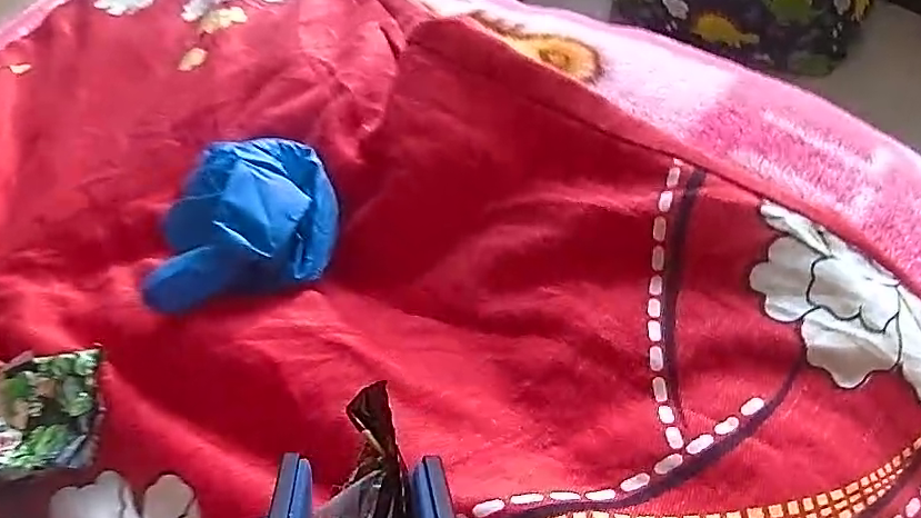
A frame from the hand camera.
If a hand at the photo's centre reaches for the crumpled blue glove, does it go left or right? Left
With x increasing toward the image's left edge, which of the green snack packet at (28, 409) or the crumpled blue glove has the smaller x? The crumpled blue glove
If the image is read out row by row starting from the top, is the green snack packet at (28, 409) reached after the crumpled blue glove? Yes
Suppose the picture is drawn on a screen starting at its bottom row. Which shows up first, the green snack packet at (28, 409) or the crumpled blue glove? The green snack packet
